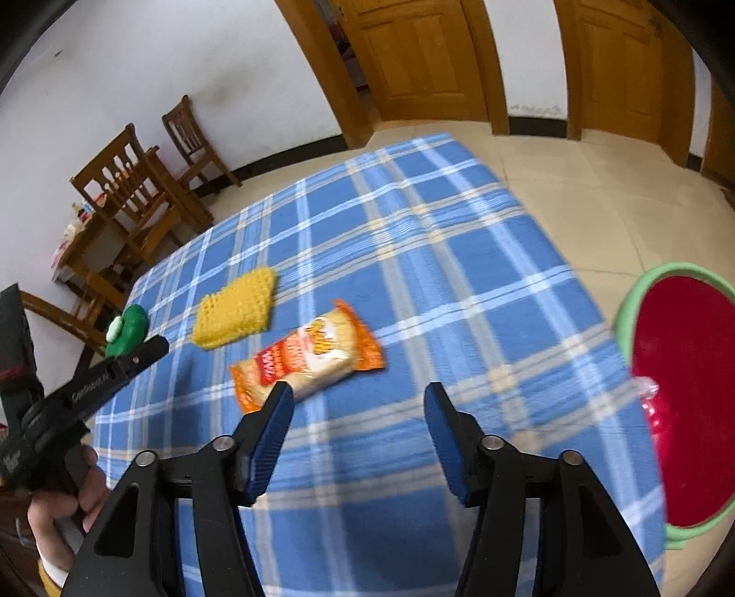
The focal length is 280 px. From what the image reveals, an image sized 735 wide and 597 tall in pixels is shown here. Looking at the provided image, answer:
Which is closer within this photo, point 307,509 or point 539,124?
point 307,509

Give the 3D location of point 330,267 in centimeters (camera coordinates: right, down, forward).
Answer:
(-2.4, -3.7, 21.9)

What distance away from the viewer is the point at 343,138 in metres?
1.534

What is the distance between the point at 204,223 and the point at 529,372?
1731mm

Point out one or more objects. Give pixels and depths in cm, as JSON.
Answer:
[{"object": "orange snack wrapper", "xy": [308, 362], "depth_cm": 15.4}]

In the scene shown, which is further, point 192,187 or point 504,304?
point 192,187

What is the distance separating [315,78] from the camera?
3.864ft

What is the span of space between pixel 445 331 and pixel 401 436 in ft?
0.208

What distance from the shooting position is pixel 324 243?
23.8 centimetres

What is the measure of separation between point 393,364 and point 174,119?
7.927 ft

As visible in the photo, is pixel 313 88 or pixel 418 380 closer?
pixel 418 380

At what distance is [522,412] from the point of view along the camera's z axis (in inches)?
4.64

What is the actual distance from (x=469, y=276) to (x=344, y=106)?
1.665m

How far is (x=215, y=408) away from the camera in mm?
187

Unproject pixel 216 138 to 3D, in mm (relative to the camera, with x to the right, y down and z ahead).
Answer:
(-1086, -1321, 1625)

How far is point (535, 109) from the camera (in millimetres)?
978

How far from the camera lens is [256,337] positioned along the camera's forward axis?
20.9 cm

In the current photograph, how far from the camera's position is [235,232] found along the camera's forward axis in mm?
319
